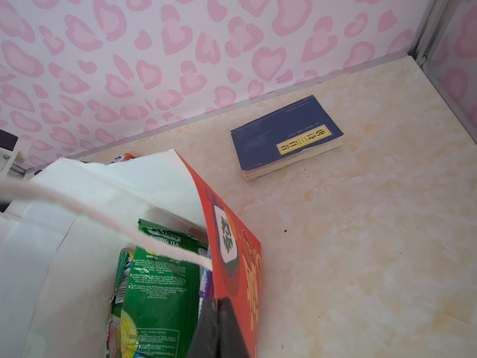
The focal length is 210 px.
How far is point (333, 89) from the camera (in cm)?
44.0
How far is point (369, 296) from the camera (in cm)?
27.7
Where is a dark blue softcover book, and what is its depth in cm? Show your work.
Location: (298, 127)
Edge pixels: (237, 154), (328, 115)
Apparent span = sqrt((328 - 237)^2 + (154 - 115)^2) = 99 px
True span: about 18.4 cm
Distance = focal length * true span / apparent span = 210 * 18.4 / 99 = 39.0 cm
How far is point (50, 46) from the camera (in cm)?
43.2
